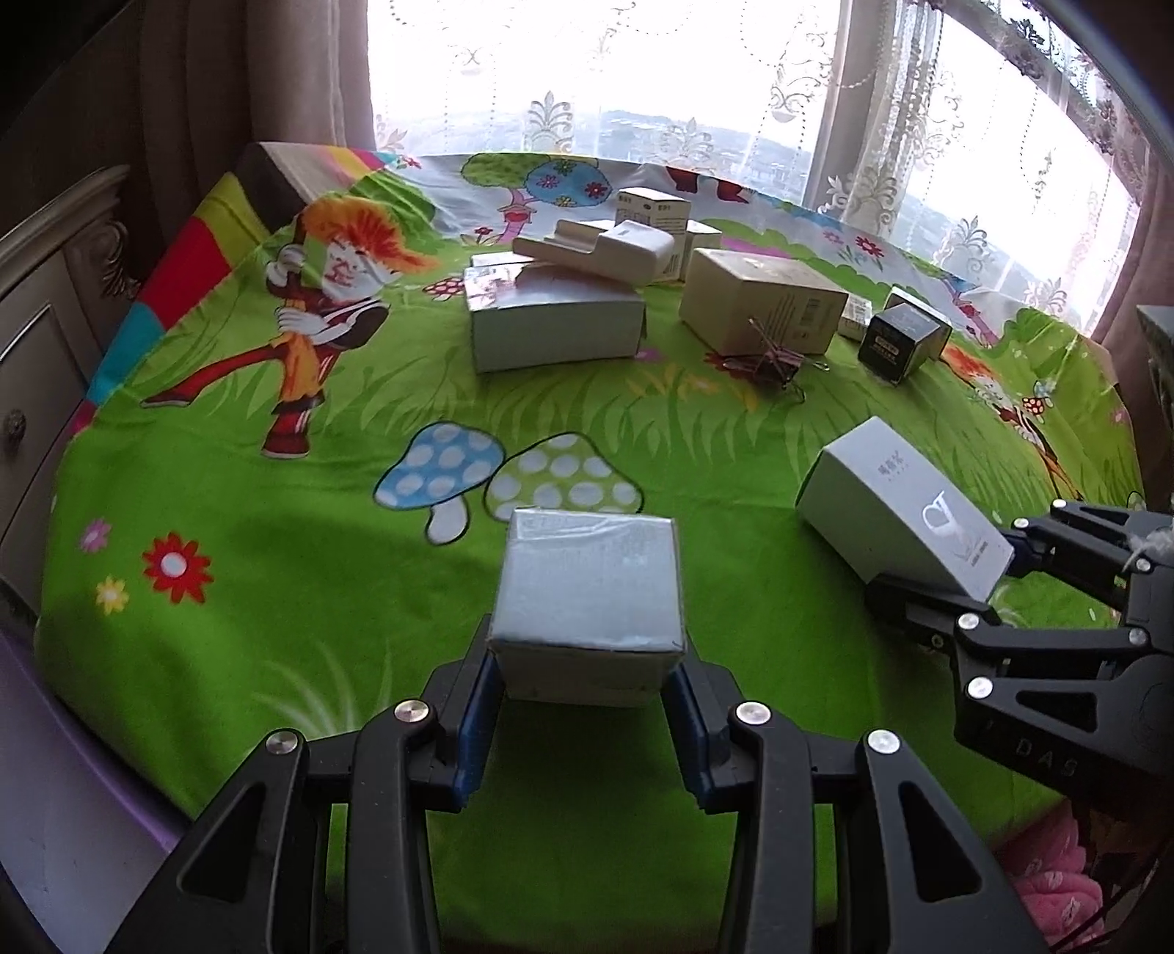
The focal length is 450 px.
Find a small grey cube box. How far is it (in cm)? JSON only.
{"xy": [588, 588], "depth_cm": 9.3}
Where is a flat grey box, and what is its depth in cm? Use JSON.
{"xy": [555, 323], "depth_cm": 20.9}
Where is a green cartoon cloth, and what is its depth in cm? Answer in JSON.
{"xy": [221, 529], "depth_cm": 13.8}
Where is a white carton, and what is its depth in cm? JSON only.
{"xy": [602, 250], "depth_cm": 20.9}
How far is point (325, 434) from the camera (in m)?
0.18
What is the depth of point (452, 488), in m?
0.17
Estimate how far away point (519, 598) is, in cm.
9.0
